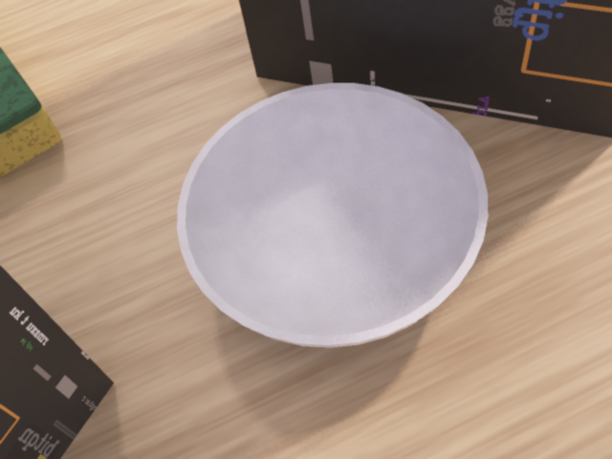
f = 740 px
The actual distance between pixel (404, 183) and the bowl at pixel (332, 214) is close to 30 mm.
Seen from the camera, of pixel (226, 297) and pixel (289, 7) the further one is pixel (289, 7).
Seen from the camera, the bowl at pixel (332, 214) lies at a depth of 283 mm.
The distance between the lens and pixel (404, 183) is 283 mm.
